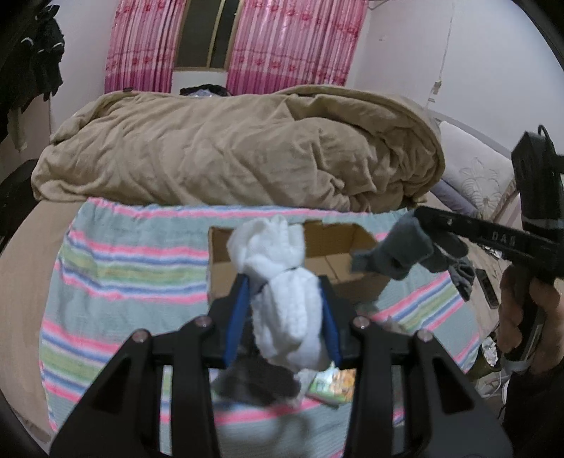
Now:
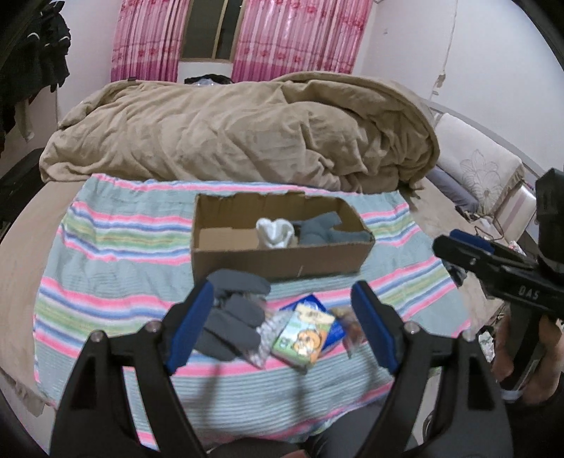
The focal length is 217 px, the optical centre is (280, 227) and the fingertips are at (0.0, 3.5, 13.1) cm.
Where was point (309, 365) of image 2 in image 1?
[344, 403]
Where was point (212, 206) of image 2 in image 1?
[226, 239]
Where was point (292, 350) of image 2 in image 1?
[328, 391]
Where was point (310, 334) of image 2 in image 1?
[344, 375]
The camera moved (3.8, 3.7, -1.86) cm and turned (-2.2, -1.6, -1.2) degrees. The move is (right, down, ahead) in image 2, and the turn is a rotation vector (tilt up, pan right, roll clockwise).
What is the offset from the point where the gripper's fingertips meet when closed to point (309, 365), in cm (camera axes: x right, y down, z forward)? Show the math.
Same point in image 1: (344, 403)
Lens distortion: too large to triangulate
Depth by eye ~ 18.3 cm
Right of the camera ~ 2.9 cm
Down from the camera ~ 13.7 cm
From the fingertips = (right, down, depth) - fingertips = (2.9, 13.7, 18.3) - (0.0, 3.5, 13.1) = (2.9, 10.2, 5.2) cm
Between the fingers? no
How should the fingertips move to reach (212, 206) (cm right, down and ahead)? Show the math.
Same point in image 1: (226, 239)
Lens distortion: small
With the camera's turn undone = (226, 239) rotated by (2.2, 1.6, 1.2) degrees = (232, 230)
Shift in y = 230 - 206 = 24 px
Pixels from centre = 230 - 227 = 3 px
Depth = (focal length * move down - pixels from centre * move ahead) / shift = (217 * 3.7 - 3 * (-1.86)) / 24 = (802.9 - (-5.58)) / 24 = 808.48 / 24 = 33.7 cm
Right of the camera ~ -11.1 cm
Down from the camera ~ -3.4 cm
From the fingertips = (right, down, depth) - fingertips = (-11.1, -3.4, 33.7) - (0.0, 3.5, 13.1) = (-11.1, -6.9, 20.6) cm
Between the fingers? no
